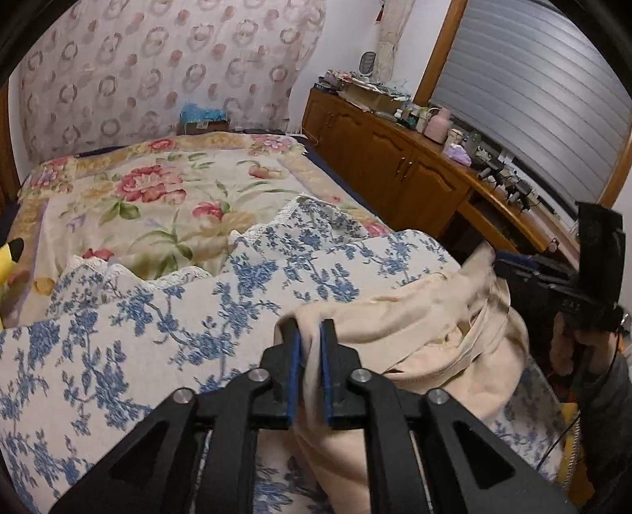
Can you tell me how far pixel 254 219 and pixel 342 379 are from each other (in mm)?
667

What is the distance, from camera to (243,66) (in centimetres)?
133.9

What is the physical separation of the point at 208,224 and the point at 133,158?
1.995ft

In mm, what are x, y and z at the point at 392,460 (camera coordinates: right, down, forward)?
(18, 46, 41)

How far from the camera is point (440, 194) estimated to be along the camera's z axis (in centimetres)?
114.7

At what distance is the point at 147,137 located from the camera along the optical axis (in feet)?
4.377

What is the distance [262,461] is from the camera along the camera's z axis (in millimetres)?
119

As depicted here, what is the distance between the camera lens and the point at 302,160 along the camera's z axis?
3.685ft

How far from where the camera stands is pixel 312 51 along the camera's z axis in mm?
1466

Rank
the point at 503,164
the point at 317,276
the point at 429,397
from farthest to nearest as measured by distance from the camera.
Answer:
1. the point at 503,164
2. the point at 317,276
3. the point at 429,397

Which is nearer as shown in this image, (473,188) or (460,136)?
(473,188)

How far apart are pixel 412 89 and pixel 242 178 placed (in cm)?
151.0

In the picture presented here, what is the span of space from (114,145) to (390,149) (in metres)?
1.878

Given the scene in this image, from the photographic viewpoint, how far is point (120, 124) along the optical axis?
3.711 ft

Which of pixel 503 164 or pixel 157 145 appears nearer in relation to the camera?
pixel 157 145

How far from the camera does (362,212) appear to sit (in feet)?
2.987

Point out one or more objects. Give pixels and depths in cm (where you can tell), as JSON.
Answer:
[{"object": "blue-flowered cloth", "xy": [172, 318], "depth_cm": 17.4}, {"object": "wooden cabinet", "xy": [396, 164], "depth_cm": 133.0}, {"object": "beige garment", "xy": [416, 338]}]

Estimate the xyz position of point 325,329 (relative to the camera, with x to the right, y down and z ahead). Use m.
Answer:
(0.004, 0.032, 0.107)
